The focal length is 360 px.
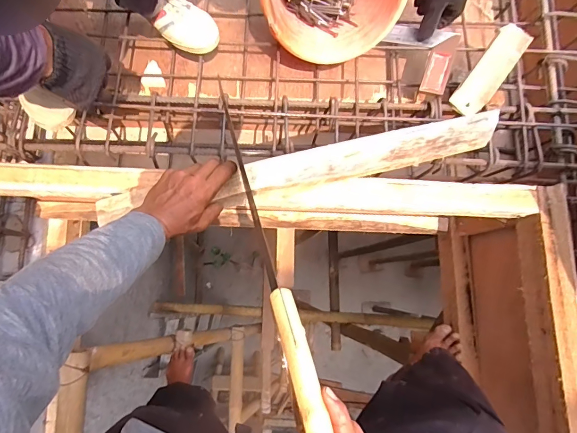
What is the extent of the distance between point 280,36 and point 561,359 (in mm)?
684

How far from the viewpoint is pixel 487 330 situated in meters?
0.853

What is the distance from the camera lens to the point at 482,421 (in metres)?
0.478

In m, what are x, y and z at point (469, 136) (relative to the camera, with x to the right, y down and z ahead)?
(0.282, -0.128, 0.619)

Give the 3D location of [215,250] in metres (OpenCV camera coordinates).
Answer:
(-0.572, 0.265, 2.758)

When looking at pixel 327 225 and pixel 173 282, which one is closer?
pixel 327 225

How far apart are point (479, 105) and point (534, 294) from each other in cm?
33.8

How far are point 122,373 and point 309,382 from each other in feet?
4.641

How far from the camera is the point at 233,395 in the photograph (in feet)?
5.580

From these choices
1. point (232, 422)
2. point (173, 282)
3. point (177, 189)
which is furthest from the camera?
point (173, 282)

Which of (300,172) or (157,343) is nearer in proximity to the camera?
(300,172)

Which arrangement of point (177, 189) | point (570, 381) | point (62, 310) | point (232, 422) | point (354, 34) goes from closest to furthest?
1. point (62, 310)
2. point (177, 189)
3. point (570, 381)
4. point (354, 34)
5. point (232, 422)

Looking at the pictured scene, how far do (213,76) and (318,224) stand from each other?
41.2 centimetres

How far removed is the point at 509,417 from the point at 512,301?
0.770 ft

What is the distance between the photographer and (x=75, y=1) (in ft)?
2.397

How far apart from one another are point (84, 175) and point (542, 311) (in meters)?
0.772

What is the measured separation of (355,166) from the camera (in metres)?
0.582

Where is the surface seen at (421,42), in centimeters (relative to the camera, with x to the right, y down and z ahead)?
(25.0, -33.5, 73.7)

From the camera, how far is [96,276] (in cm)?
32.5

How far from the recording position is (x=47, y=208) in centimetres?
79.9

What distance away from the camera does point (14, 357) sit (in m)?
0.214

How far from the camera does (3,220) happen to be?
79.8cm

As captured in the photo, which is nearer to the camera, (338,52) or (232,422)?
(338,52)
